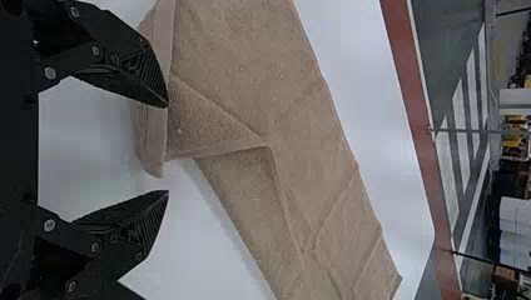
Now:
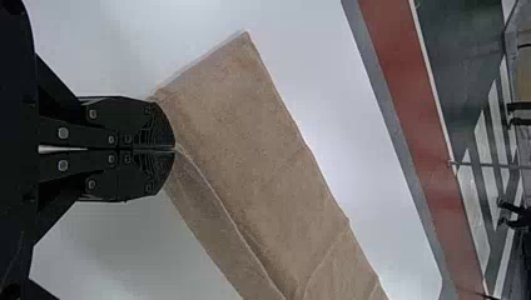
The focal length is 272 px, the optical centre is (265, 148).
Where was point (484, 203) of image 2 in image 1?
[456, 168]
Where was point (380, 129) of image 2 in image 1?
[391, 76]
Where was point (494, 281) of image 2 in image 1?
[460, 239]
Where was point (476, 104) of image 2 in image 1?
[455, 72]
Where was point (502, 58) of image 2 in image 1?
[481, 26]
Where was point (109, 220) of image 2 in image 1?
[118, 154]
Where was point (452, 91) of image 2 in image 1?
[435, 58]
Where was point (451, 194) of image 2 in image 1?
[429, 159]
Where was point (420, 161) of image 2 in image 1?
hidden
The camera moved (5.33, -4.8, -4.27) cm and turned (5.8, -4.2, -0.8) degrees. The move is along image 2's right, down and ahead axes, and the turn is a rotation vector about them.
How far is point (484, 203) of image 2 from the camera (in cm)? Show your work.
Match in image 1: (456, 168)
Lens distortion: small
With the camera's turn undone = (456, 168) rotated by (-5.8, 4.2, 0.8) degrees = (490, 201)
Shift in x = 490 - 484 = 6 px, too small to triangulate
Depth: about 416.3 cm
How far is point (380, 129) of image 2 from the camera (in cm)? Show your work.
Match in image 1: (391, 76)
Lens distortion: small
With the camera's turn undone = (391, 76) rotated by (-5.8, 4.2, 0.8) degrees = (414, 105)
Shift in x = 414 - 380 = 34 px
Pixels from centre = 414 - 265 = 149 px
Depth = (focal length * move right - pixels from centre * move ahead) / shift = (272 * 5.33 - 149 * (-4.27)) / 34 = (1449.76 - (-636.23)) / 34 = 2085.99 / 34 = 61.4 cm
